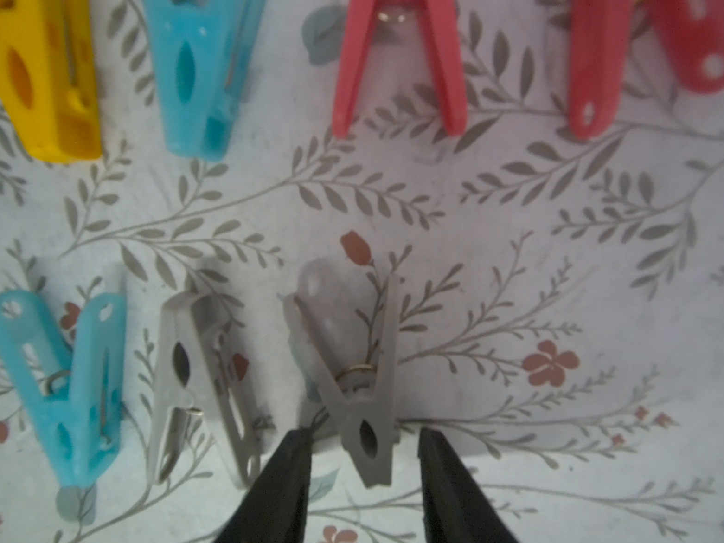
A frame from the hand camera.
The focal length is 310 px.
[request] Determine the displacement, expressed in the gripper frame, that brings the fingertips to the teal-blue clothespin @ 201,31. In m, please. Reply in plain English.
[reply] Looks like 0.035 m left, 0.101 m up and 0.016 m forward.
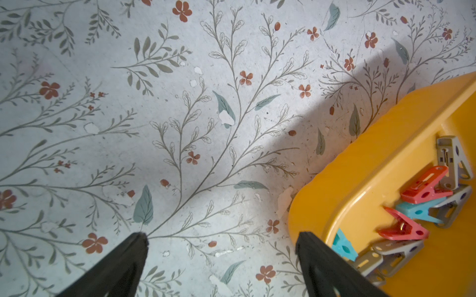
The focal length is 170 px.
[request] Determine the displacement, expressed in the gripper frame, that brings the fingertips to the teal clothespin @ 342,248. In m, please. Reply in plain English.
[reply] Looks like 0.113 m right, 0.072 m down and 0.044 m forward.
